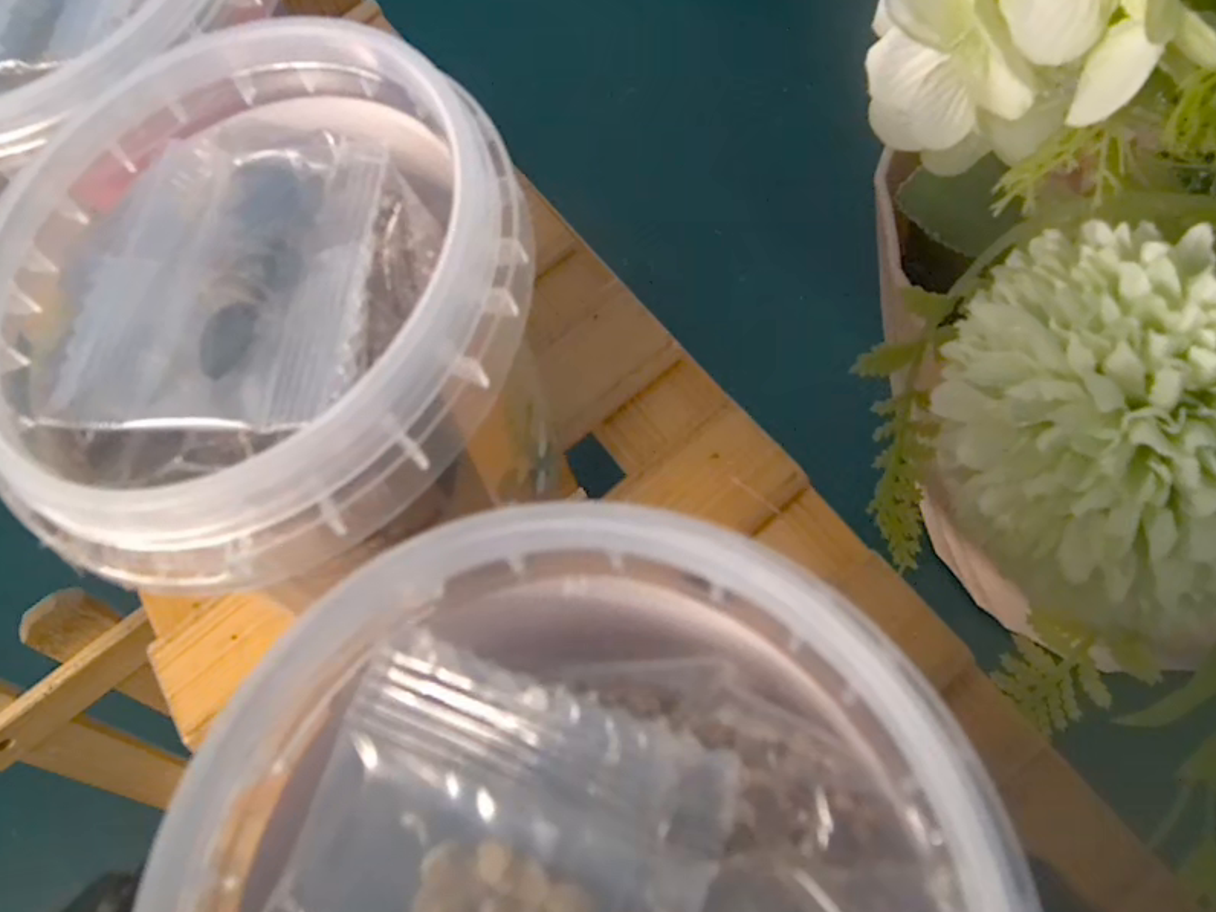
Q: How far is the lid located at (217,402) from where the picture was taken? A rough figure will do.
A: 11 centimetres
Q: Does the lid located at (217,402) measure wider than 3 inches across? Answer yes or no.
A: no
